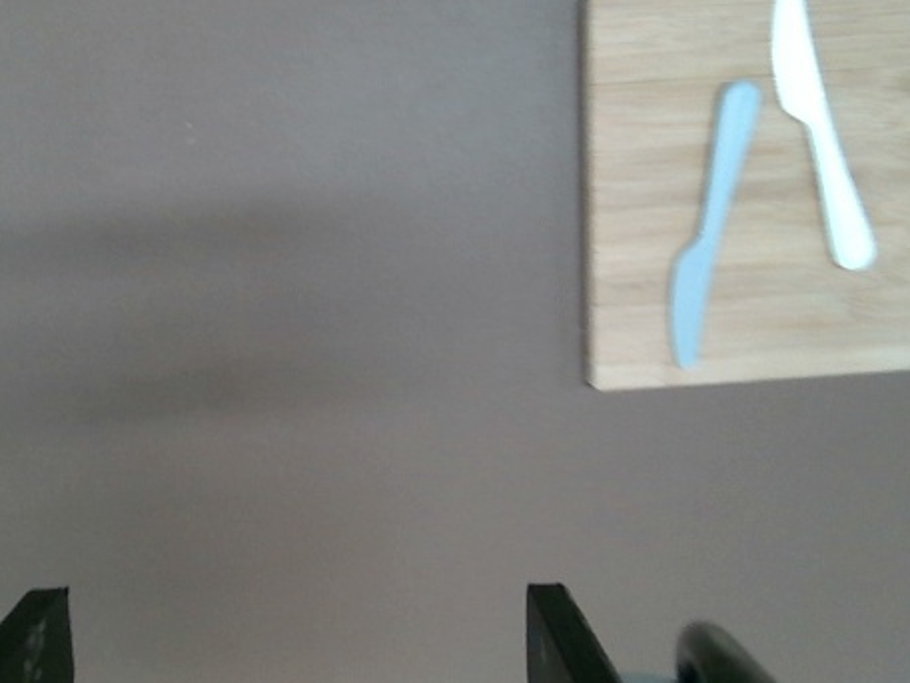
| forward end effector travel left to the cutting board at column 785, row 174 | 0.306 meters |
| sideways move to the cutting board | Right 0.274 meters |
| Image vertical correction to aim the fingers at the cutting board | Up |
